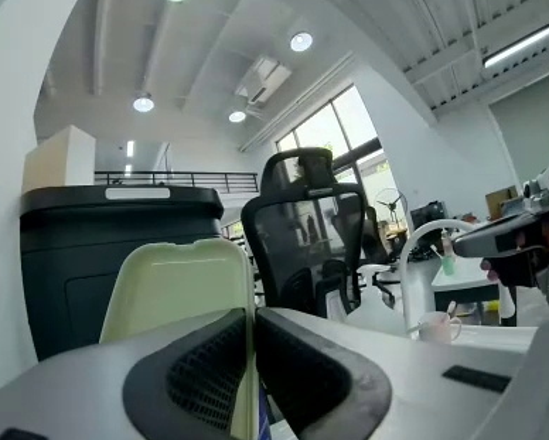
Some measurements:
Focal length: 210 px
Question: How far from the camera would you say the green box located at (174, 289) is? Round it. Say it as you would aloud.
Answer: Thirteen centimetres.

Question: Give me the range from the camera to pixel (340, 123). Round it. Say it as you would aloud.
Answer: Five hundred sixty-seven centimetres.

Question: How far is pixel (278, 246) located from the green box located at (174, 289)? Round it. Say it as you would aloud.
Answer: Sixty centimetres.

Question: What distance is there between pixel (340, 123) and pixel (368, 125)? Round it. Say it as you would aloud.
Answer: Eighty-four centimetres.

